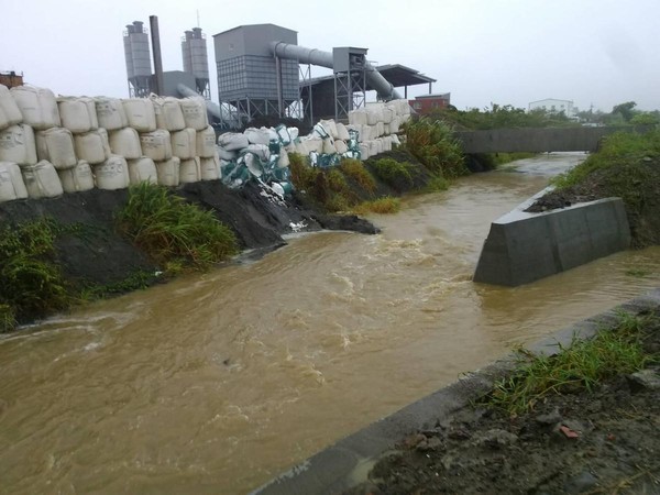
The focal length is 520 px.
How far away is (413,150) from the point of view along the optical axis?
17281mm

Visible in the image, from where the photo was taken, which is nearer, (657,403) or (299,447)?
(657,403)

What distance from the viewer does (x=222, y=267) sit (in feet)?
25.0

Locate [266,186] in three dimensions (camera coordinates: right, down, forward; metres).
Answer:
(-1.27, -1.22, 10.41)

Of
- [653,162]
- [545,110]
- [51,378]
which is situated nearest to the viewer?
[51,378]

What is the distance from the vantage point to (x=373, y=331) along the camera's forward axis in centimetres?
507

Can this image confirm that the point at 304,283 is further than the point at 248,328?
Yes

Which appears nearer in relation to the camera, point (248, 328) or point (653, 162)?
point (248, 328)

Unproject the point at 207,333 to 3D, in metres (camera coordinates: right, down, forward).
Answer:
(-1.25, 0.88, 5.27)

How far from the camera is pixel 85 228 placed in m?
6.85

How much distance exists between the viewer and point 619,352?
315 centimetres

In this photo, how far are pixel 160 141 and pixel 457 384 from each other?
6397 mm

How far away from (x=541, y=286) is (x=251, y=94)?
21.9 m

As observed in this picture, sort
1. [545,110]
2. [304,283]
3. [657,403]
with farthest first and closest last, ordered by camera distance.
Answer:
[545,110], [304,283], [657,403]

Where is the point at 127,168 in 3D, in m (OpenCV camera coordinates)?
(-3.02, -1.17, 7.73)

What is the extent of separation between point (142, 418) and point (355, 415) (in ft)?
4.96

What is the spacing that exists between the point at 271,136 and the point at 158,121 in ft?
9.54

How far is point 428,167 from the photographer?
17.2 m

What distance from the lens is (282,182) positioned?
10914 millimetres

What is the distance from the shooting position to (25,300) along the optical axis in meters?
5.68

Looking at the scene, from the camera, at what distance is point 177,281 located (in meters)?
7.05

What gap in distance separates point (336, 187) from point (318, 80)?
17018 mm

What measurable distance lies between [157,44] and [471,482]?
1301 cm
